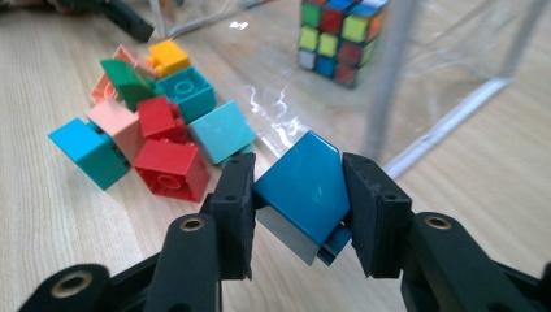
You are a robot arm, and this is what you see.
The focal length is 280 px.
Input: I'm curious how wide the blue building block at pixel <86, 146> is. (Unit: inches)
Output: around 1 in
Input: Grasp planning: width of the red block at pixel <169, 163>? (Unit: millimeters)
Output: around 41 mm
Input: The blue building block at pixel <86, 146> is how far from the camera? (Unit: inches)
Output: around 6 in
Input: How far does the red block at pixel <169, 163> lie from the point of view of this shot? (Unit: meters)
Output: around 0.15 m
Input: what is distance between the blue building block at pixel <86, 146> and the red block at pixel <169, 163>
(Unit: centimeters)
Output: around 5 cm
